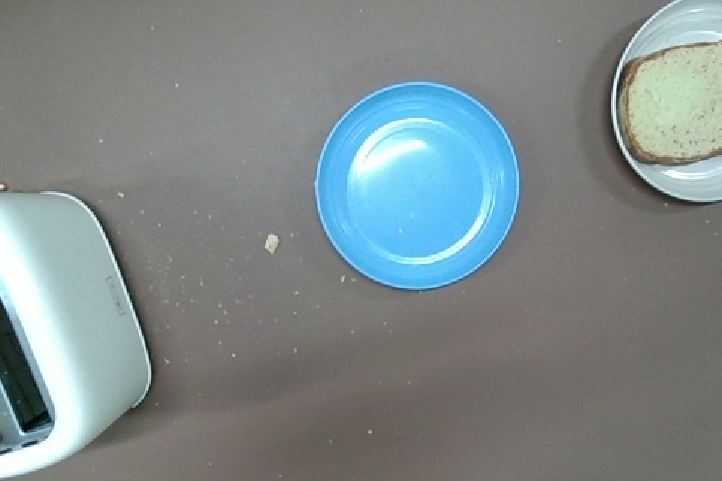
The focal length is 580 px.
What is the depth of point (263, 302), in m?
0.602
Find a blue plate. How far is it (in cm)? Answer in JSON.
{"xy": [416, 185], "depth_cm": 58.0}
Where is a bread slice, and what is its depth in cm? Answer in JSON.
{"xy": [691, 100], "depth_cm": 56.3}
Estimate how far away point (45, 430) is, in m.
0.452
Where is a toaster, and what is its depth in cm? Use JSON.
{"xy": [20, 265], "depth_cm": 43.0}
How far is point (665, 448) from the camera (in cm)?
64.1
